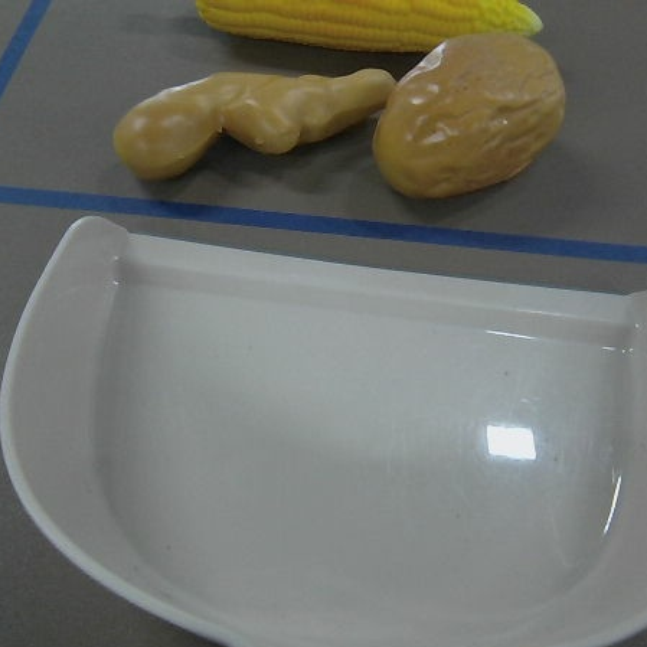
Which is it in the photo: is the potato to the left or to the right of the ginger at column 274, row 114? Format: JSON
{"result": "right"}
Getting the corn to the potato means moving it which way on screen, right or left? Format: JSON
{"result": "right"}
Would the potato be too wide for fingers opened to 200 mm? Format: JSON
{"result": false}
